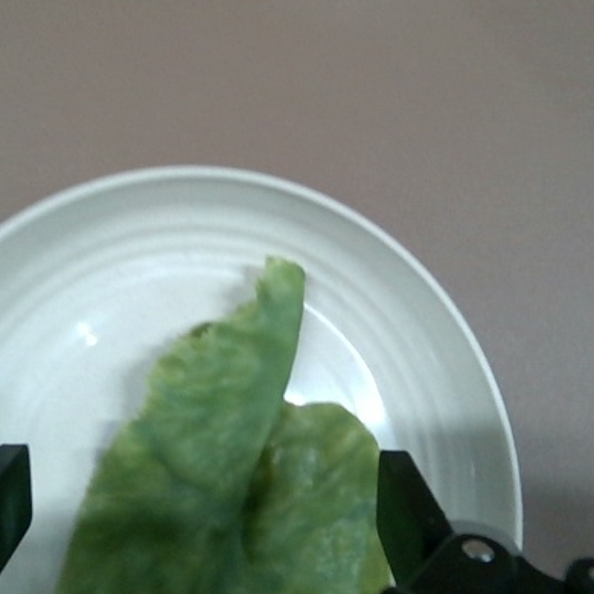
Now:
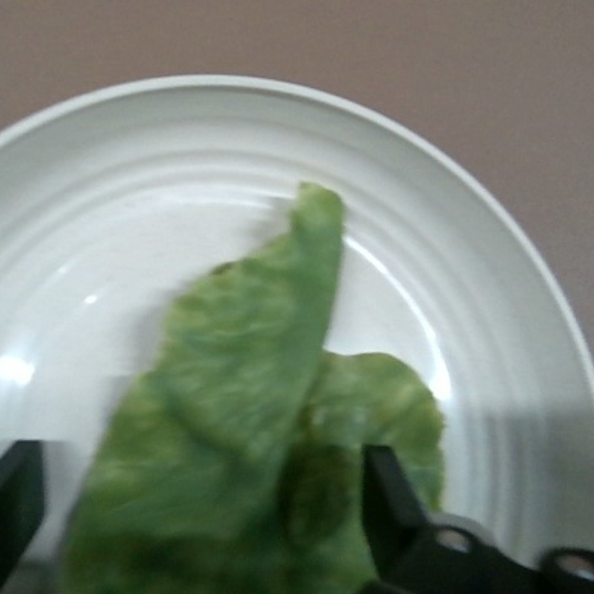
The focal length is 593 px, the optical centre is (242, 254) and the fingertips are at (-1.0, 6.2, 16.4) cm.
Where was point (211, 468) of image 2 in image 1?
[186, 500]
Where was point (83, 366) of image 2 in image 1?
[78, 411]
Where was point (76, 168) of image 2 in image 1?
[75, 243]
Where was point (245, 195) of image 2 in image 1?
[220, 264]
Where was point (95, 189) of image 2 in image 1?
[91, 260]
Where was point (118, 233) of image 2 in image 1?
[110, 298]
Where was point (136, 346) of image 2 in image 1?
[124, 395]
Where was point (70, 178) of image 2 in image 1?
[69, 252]
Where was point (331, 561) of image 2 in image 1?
[284, 579]
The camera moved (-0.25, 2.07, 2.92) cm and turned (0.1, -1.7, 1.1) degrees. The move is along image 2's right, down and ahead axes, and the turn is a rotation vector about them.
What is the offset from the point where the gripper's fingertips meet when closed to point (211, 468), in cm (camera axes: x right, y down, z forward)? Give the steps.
In image 1: (186, 500)
Lens distortion: small
Corrected for the turn = (186, 500) rotated by (-0.1, 1.7, -1.1) degrees = (208, 502)
Parallax in y = 502 - 468 = 34 px
Pixels from centre = 502 - 254 = 248 px
Depth = (focal length × move down - pixels from centre × move ahead) / parallax = (593 × 2.07 - 248 × 2.92) / 34 = (1227.51 - 724.16) / 34 = 503.35 / 34 = 14.8 cm
Right of the camera = (x - centre x) × depth / focal length = (211 - 242) × 14.8 / 593 = -0.8 cm
Down from the camera = (y - centre y) × depth / focal length = (468 - 254) × 14.8 / 593 = 5.3 cm
Offset = (right, down, depth) - fingertips = (-0.8, 5.3, 14.8) - (-1.0, 6.2, 16.4) = (0.2, -0.9, -1.6) cm
Between the fingers? yes
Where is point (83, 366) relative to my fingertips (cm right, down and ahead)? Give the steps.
In image 1: (78, 411)
Lens distortion: small
Corrected for the turn = (78, 411) rotated by (-0.1, 1.7, -1.1) degrees = (100, 414)
Parallax in y = 414 - 366 = 48 px
Pixels from centre = 414 - 254 = 160 px
Depth = (focal length × move down - pixels from centre × move ahead) / parallax = (593 × 2.07 - 160 × 2.92) / 48 = (1227.51 - 467.2) / 48 = 760.31 / 48 = 15.8 cm
Right of the camera = (x - centre x) × depth / focal length = (83 - 242) × 15.8 / 593 = -4.2 cm
Down from the camera = (y - centre y) × depth / focal length = (366 - 254) × 15.8 / 593 = 3.0 cm
Offset = (right, down, depth) - fingertips = (-4.2, 3.0, 15.8) - (-1.0, 6.2, 16.4) = (-3.2, -3.2, -0.6) cm
Between the fingers? no
